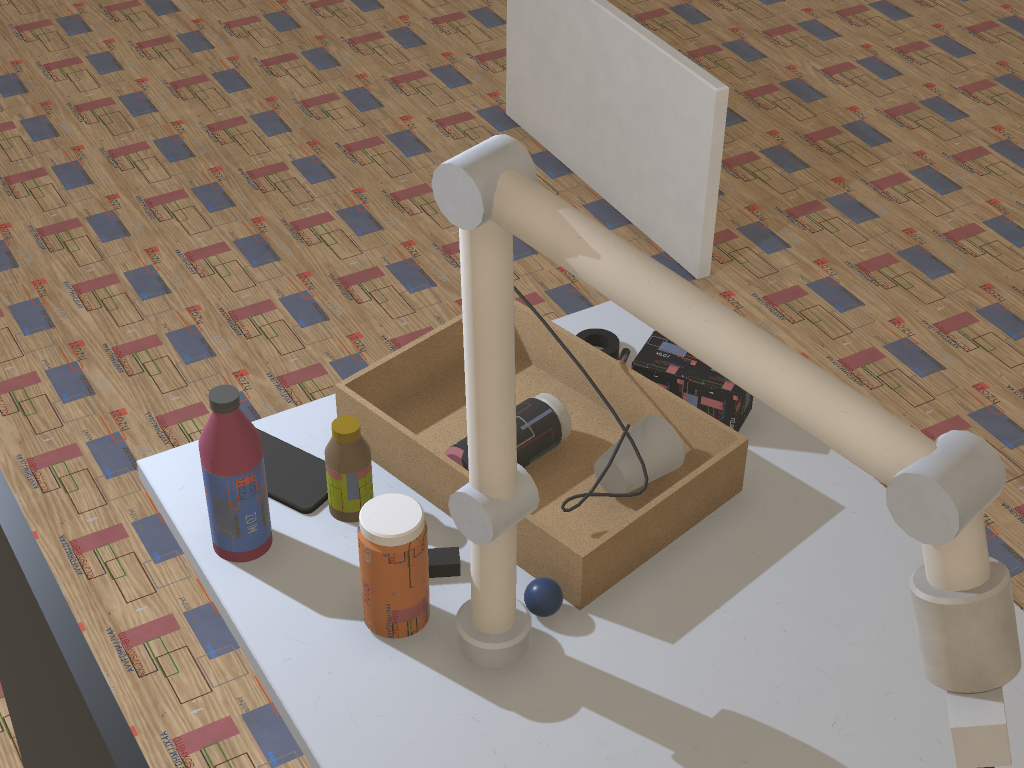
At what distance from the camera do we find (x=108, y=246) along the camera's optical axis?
358.8 cm

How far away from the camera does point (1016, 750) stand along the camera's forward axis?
1518 mm

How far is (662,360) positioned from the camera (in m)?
1.858

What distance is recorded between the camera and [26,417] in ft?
10.255

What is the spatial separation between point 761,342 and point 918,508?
16.3 cm

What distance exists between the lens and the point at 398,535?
153.1 centimetres

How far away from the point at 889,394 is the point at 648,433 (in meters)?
1.559

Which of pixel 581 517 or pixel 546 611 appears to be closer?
pixel 546 611

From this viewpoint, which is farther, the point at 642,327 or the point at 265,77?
the point at 265,77

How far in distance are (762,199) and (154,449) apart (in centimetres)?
153.9

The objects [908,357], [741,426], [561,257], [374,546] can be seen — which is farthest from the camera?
[908,357]

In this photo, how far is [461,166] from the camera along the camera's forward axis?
4.132ft

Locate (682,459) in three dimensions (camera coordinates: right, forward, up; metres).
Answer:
(0.187, 1.783, -0.083)

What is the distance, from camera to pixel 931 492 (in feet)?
3.587

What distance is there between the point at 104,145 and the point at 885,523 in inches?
105.41

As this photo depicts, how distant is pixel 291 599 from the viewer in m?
1.660

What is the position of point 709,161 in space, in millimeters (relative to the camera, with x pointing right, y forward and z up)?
(403, 3321, 454)

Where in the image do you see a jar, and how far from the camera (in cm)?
(394, 565), 154.9 cm
